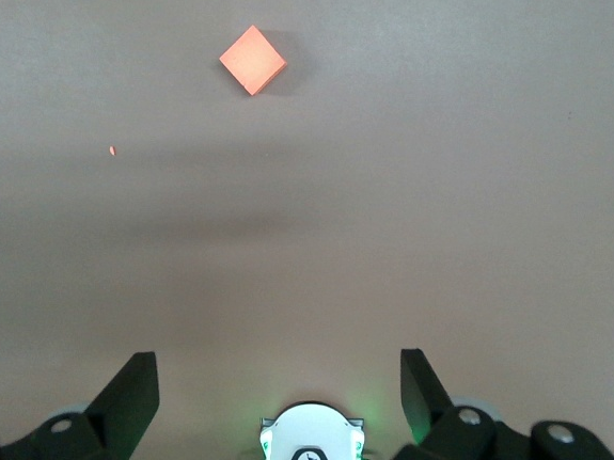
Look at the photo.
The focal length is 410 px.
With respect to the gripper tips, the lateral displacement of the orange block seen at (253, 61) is 2.1 inches left.
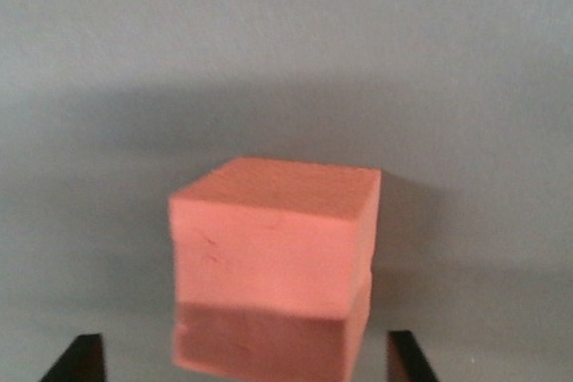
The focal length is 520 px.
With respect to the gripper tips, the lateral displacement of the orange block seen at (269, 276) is 0.3 inches right.
